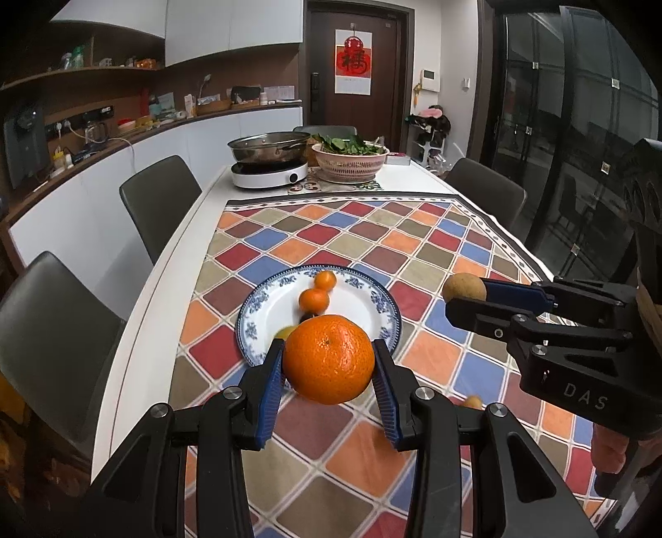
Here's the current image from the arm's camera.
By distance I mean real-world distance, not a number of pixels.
As the crow flies, pixel (358, 199) to pixel (347, 110) is 1829 millimetres.
From the lens, pixel (245, 300) is about 373 millimetres away.
Seen from the camera, pixel (171, 411) lies at a depth of 63 millimetres.
The estimated depth of pixel (148, 257) from the camera is 1046 millimetres.
Of pixel (347, 110) and pixel (206, 197), nearest the camera position is pixel (206, 197).
From the lens, pixel (443, 92) is about 1622 millimetres away.
In camera coordinates, pixel (358, 199) has a depth of 660 millimetres.
The 3D distance between pixel (443, 92) and pixel (206, 197) comes to 2190 millimetres.
